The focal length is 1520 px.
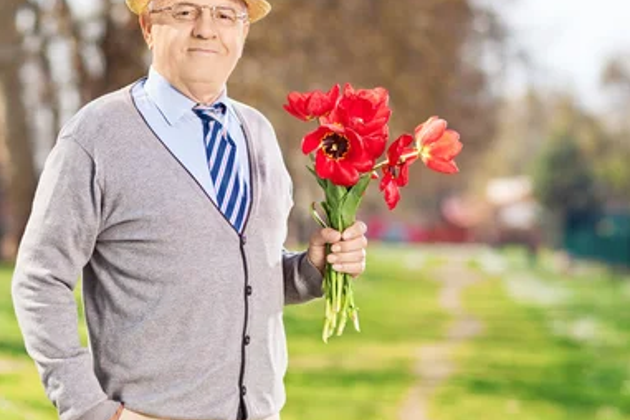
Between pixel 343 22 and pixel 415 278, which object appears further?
pixel 415 278

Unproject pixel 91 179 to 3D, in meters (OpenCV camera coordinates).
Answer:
(-0.58, -0.08, 3.97)

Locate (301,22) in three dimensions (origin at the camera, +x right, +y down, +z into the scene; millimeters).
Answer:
(-193, -2740, 22182)

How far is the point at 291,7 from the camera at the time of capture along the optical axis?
21.4 m

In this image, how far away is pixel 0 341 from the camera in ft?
54.9

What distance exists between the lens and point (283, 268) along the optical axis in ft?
14.5

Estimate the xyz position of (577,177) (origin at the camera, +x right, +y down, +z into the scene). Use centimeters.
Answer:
(1379, -169, 7985)

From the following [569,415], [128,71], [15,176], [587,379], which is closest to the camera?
[569,415]

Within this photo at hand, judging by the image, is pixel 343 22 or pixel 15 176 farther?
pixel 15 176

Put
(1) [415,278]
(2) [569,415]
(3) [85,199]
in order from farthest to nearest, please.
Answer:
1. (1) [415,278]
2. (2) [569,415]
3. (3) [85,199]

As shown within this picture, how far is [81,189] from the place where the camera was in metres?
3.96

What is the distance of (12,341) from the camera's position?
1684 centimetres

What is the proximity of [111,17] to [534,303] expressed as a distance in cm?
1377

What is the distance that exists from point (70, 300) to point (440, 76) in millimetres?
22074

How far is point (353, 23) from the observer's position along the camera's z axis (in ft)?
74.9

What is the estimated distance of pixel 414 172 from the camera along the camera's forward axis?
1345 inches

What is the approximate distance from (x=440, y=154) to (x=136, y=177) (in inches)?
37.2

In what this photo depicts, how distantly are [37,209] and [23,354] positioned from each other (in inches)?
467

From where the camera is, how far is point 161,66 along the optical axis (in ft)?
13.7

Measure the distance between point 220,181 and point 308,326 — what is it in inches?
718

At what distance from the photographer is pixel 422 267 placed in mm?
56332

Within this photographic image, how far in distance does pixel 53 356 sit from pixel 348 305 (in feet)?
2.98

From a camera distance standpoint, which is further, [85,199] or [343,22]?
[343,22]
